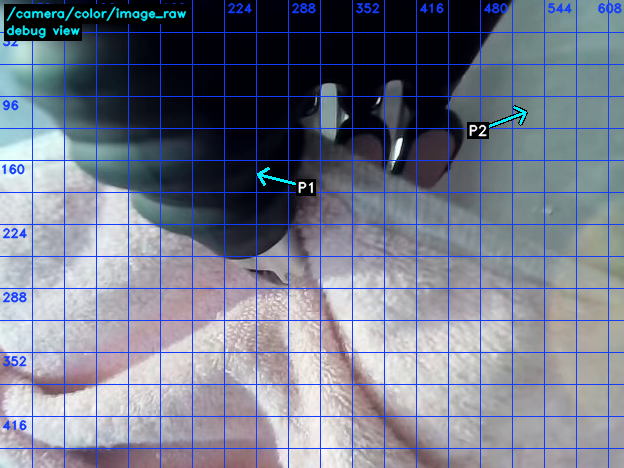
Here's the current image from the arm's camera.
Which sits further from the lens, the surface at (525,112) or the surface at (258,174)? The surface at (525,112)
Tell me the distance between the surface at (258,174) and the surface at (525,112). Approximately 15.6 centimeters
